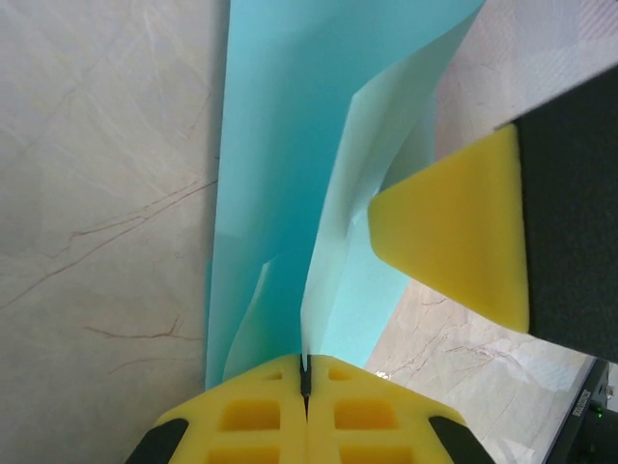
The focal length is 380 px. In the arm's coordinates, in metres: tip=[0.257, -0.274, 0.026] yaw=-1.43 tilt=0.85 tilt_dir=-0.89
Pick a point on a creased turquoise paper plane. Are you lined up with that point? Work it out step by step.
Creased turquoise paper plane: pixel (331, 79)
Spot straight below the gripper: (279, 365)
Offset right in the image ~ 0.015 m
Offset up in the image ~ 0.077 m
Image right, in the arm's axes = (cos(yaw), sin(yaw)) = (cos(-1.43), sin(-1.43)) = (0.140, -0.990)
Image up, in the arm's axes = (-sin(yaw), cos(yaw)) = (0.990, 0.140)
Move = offset right * image right + offset up * image up = 0.015 * (0.140, -0.990) + 0.077 * (0.990, 0.140) = (0.078, -0.004) m
New position = tip + move = (0.257, -0.274) + (0.078, -0.004) = (0.335, -0.278) m
Distance to move = sqrt(0.078**2 + (-0.004)**2) = 0.078 m
Lined up (within 0.02 m)? 0.078 >= 0.02, so no
